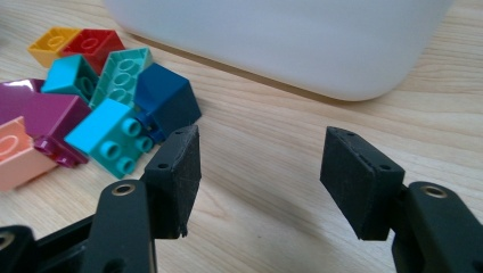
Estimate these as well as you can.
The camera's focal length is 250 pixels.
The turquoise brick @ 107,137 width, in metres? 0.034 metres
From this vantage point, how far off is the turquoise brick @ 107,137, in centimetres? 12.4 centimetres
